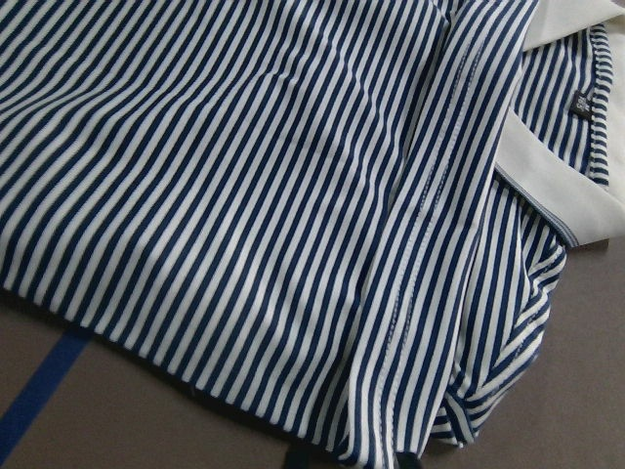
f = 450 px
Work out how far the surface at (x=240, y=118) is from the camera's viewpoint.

about 21.5 centimeters

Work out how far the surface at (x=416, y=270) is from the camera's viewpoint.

about 20.4 centimeters

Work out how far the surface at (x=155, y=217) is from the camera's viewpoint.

about 18.6 centimeters

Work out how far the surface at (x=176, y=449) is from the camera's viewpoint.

about 17.1 centimeters

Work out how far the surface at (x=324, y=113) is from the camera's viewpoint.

about 22.5 centimeters

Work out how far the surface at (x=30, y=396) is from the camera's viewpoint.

about 16.7 centimeters

